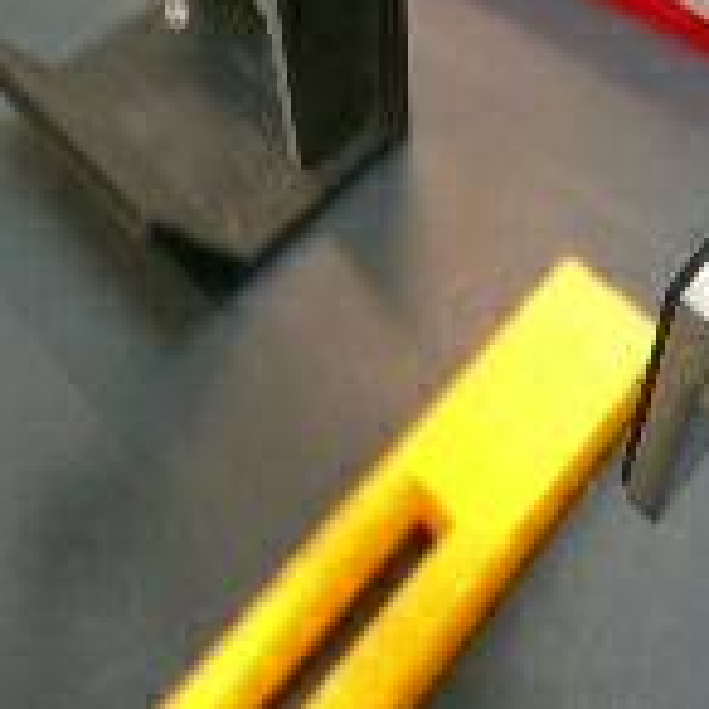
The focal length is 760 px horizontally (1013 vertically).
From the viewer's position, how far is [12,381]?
0.243 m

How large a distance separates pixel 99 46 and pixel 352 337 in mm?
153

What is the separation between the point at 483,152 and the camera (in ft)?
0.908

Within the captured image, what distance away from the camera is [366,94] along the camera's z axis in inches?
6.67

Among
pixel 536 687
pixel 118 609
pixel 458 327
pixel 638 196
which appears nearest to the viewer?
pixel 536 687

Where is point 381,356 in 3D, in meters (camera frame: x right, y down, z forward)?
(0.009, 0.001, 0.234)

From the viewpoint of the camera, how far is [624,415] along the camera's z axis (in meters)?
0.199

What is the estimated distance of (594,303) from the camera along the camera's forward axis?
8.50 inches

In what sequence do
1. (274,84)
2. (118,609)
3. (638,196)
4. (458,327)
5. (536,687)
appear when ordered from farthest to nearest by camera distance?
(274,84)
(638,196)
(458,327)
(118,609)
(536,687)

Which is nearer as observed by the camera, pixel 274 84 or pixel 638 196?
pixel 638 196

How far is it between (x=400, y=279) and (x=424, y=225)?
0.021 m

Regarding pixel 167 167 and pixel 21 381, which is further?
pixel 167 167

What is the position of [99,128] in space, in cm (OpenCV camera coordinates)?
(-8.7, -5.8, 27.6)

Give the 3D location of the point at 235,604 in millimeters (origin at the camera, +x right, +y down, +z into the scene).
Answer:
(-30, 49, 197)

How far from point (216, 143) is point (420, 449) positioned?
0.130 meters

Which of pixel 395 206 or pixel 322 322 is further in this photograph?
pixel 395 206

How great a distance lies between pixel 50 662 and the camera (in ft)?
0.639

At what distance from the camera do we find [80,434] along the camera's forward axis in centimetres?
23.0

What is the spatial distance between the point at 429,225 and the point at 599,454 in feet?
0.294

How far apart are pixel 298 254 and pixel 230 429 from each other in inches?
2.21

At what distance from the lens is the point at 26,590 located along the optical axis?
0.676 feet

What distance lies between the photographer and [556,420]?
197 millimetres

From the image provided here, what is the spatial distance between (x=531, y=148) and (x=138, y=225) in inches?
5.51
